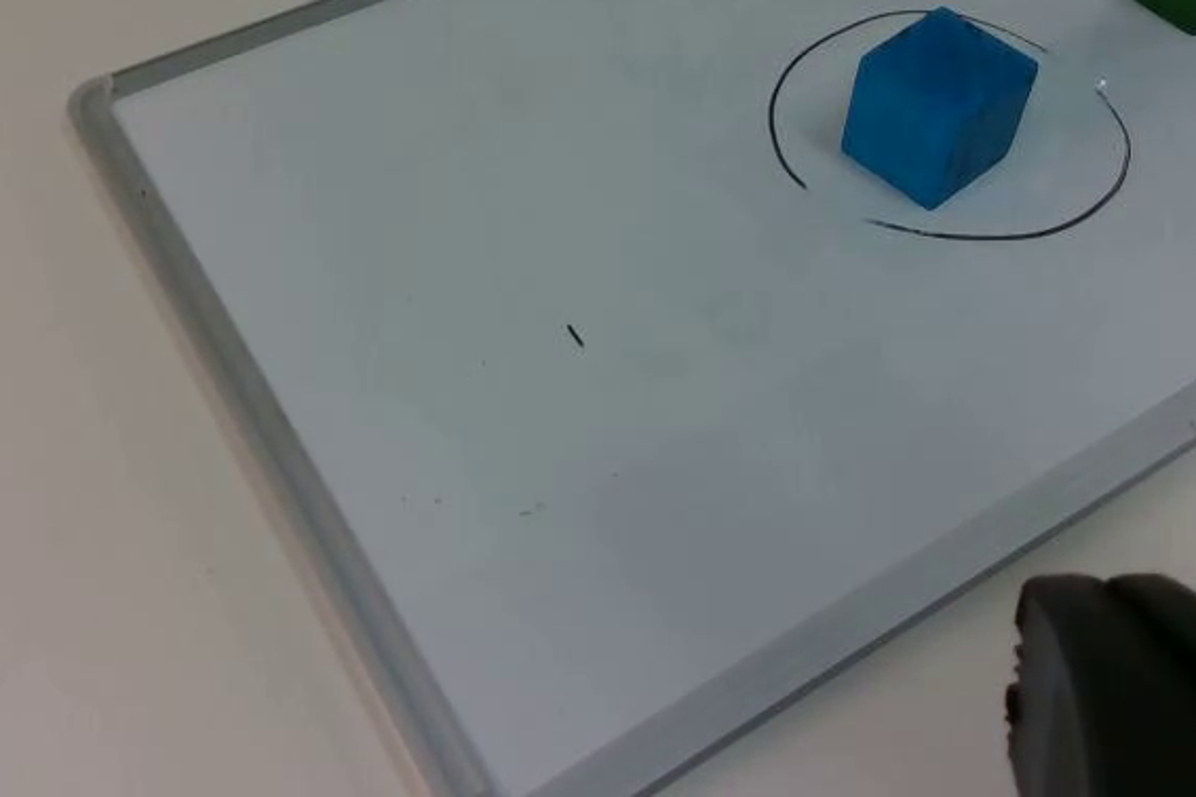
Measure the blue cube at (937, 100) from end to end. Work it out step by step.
Actual span ≈ 7.0 cm
Edge pixels: (888, 184), (981, 26)
Span in the image = √((981 − 888)² + (184 − 26)²) = 183 px
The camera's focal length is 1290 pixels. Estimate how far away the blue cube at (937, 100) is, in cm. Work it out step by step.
Depth = focal length × actual span / span in the image = 1290 × 7.0 / 183 = 49.3 cm
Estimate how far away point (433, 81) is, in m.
0.576
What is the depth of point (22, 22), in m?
0.609
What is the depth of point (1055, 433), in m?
0.454
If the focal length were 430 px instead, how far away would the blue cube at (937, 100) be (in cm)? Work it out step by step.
Depth = focal length × actual span / span in the image = 430 × 7.0 / 183 = 16.4 cm
